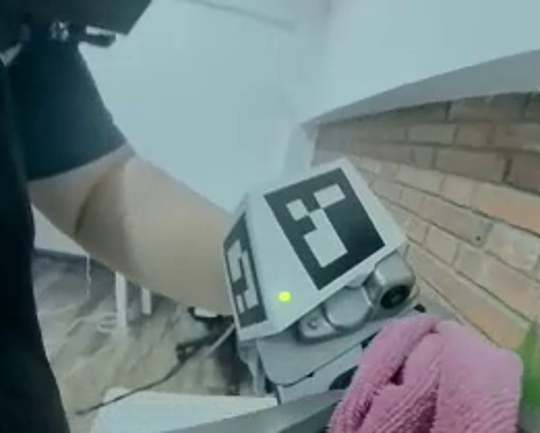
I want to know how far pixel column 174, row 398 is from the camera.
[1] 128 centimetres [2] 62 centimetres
2
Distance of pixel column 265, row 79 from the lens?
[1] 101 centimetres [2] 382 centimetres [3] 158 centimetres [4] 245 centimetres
4
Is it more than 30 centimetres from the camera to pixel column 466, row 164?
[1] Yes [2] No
1
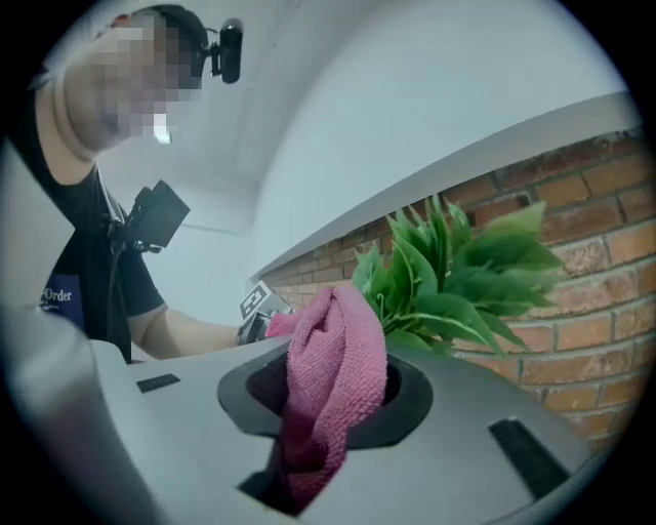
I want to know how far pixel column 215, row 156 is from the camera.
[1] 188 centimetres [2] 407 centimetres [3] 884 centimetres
1
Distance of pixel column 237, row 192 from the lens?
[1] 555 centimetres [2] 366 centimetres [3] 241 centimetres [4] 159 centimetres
3
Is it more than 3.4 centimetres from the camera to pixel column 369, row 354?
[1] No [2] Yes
2
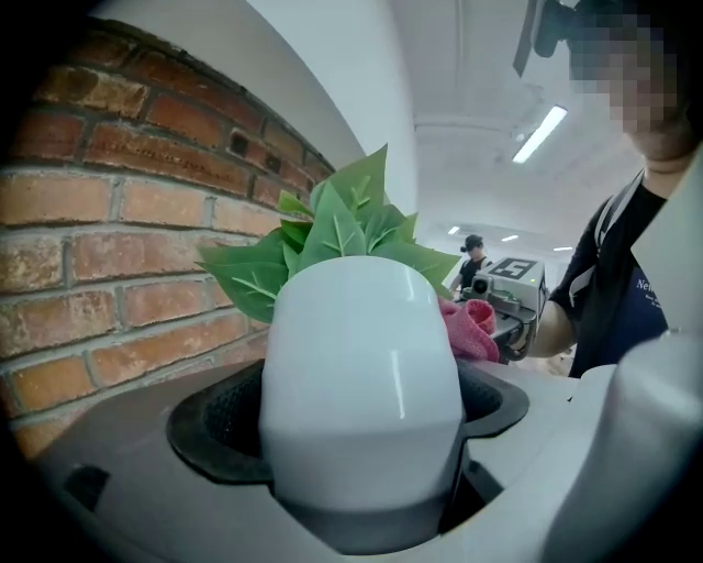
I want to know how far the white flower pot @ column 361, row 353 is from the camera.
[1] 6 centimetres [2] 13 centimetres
1
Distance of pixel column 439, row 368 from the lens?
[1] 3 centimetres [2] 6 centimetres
2
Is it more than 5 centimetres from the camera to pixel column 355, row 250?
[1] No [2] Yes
2
